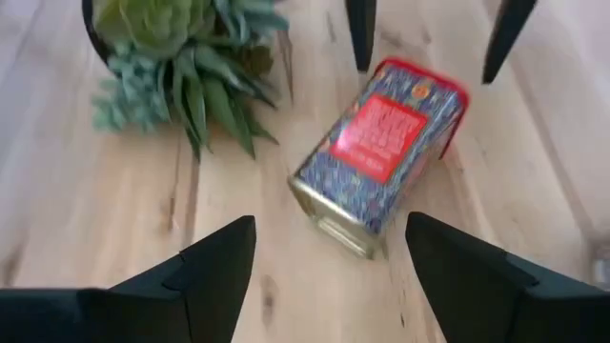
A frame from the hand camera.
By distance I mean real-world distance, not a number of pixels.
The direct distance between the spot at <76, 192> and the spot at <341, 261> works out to 20.6 cm.
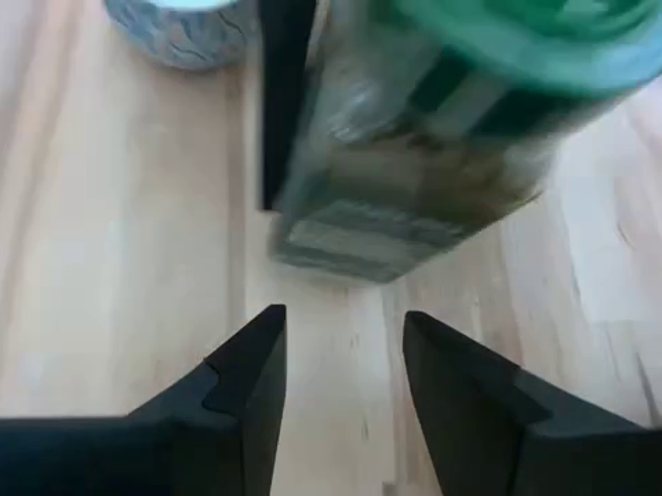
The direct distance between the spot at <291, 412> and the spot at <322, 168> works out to 9.4 cm.
